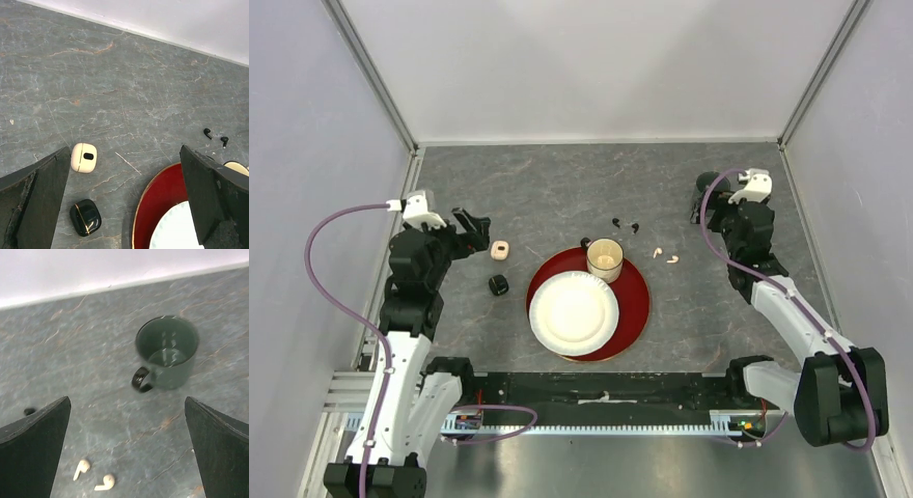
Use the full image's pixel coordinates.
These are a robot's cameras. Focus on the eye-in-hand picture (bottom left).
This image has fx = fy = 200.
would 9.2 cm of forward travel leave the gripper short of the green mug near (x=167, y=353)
Yes
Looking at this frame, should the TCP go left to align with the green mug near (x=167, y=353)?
No
